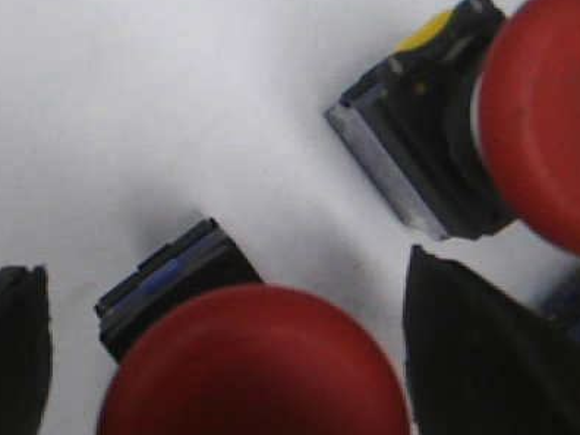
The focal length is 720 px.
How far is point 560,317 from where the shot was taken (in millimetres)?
166

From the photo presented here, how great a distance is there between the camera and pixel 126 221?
15.7cm

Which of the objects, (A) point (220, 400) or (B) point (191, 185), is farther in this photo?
(B) point (191, 185)

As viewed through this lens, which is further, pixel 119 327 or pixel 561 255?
pixel 561 255

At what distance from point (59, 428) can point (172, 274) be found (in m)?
0.049

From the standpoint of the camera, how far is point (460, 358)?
0.359 ft

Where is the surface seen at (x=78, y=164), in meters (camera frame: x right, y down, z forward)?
(-0.046, -0.011, 0.154)

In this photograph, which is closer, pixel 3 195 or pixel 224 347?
pixel 224 347

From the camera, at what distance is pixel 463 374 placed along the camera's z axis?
0.108 meters

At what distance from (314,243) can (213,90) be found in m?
0.042

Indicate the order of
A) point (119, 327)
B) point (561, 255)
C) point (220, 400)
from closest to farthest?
point (220, 400) → point (119, 327) → point (561, 255)

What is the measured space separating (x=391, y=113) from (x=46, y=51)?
76mm

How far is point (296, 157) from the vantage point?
164 mm

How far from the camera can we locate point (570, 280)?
0.179 m

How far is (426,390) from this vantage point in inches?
4.73

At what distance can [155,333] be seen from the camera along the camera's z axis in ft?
0.287

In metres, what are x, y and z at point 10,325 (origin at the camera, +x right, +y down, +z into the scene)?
(-0.040, 0.016, 0.102)

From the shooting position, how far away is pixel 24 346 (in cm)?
10.7

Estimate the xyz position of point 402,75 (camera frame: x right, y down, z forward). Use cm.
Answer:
(1.9, -2.5, 12.5)

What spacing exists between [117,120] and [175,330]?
3.17 inches

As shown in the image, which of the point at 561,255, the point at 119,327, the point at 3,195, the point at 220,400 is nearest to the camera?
the point at 220,400

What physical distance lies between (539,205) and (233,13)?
0.089 meters
